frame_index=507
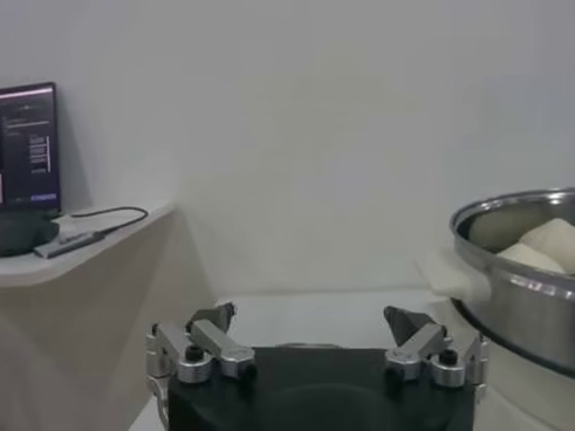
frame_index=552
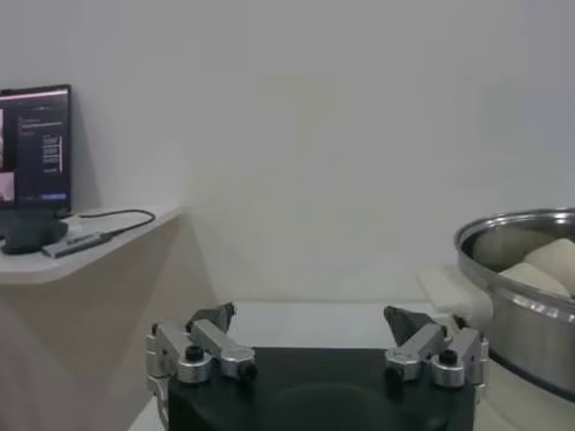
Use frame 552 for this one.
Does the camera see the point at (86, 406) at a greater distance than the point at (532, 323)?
Yes
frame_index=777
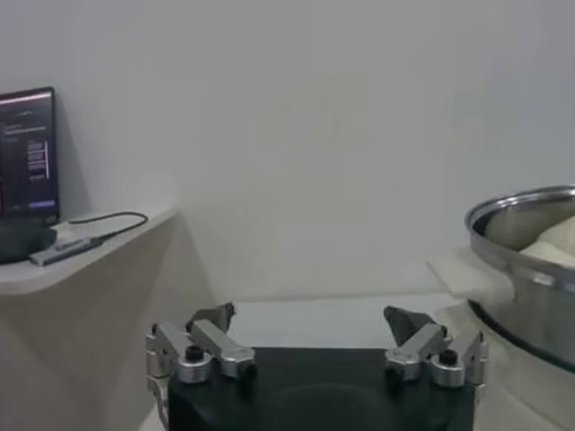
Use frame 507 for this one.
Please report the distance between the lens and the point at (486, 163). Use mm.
650
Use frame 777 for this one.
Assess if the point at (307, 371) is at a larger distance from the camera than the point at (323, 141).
No
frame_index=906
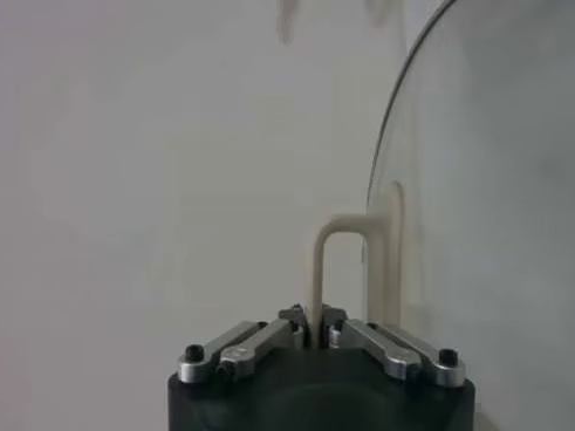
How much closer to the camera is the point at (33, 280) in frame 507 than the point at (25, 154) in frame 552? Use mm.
331
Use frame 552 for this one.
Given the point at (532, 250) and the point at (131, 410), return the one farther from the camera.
point at (131, 410)
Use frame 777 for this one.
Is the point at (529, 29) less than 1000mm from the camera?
Yes
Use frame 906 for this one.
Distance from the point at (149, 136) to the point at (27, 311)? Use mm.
329
